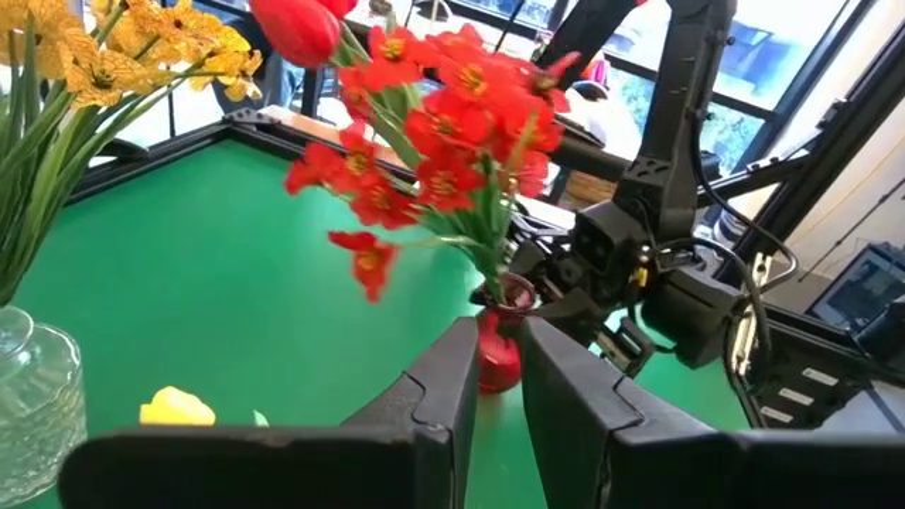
[request] Is the vase at column 43, row 400 farther from the gripper's fingertips than 20 centimeters, taking the shortest straight path?
1. Yes
2. No
[reply] 1
[request] Is the gripper's fingertip position short of the yellow tulip at column 174, row 407 after moving 30 centimeters forward?
1. No
2. Yes
[reply] 1
[request] Can you say whether moving the gripper left would take it toward the yellow tulip at column 174, row 407?
1. No
2. Yes
[reply] 2
